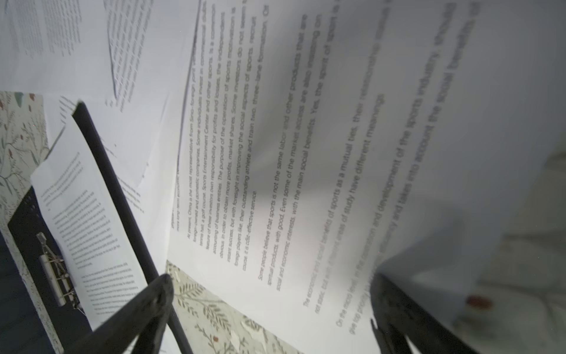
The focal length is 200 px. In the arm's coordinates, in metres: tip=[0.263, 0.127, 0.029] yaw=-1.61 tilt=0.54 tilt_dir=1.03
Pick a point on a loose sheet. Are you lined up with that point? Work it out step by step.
Loose sheet: at (306, 153)
Where the gripper would land: (288, 258)
Offset right in the picture ~ 0.009 m
Offset up in the picture ~ 0.057 m
Picture right, in the arm's axes = (cos(yaw), sin(yaw)) = (cos(-1.61), sin(-1.61)) = (-0.039, -0.999)
Picture up, in the arm's axes = (-sin(yaw), cos(yaw)) = (0.999, -0.039)
Move = offset right * picture right + offset up * picture up = 0.009 * (-0.039, -0.999) + 0.057 * (0.999, -0.039) = (0.057, -0.011) m
New position = tip + move = (0.263, 0.127) + (0.057, -0.011) = (0.320, 0.116) m
Distance to move = sqrt(0.057**2 + (-0.011)**2) = 0.058 m
Lined up (within 0.02 m)? 0.058 >= 0.02, so no
